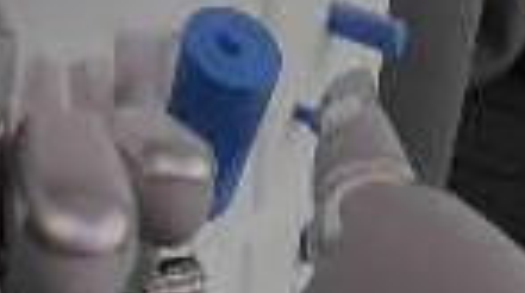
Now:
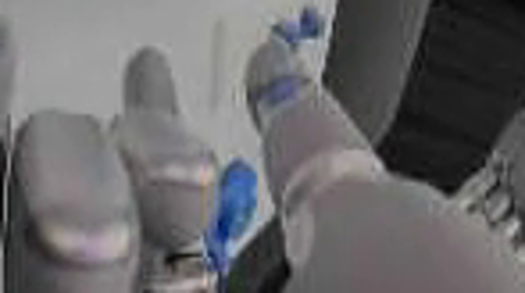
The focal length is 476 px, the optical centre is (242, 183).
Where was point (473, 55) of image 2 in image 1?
[502, 152]
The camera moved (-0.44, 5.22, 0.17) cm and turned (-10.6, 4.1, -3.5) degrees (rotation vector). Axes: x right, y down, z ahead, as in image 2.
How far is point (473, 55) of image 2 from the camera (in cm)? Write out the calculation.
In image 1: (502, 152)
Lens distortion: too large to triangulate
Estimated depth ≈ 189.8 cm
